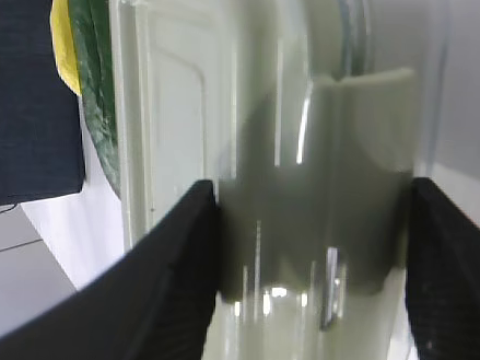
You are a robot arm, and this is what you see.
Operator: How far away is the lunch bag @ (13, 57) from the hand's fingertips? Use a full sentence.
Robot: From the fingertips, the distance to the lunch bag @ (13, 57) comes to 14.7 inches.
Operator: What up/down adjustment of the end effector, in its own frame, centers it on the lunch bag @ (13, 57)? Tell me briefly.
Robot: It's 2.6 inches down.
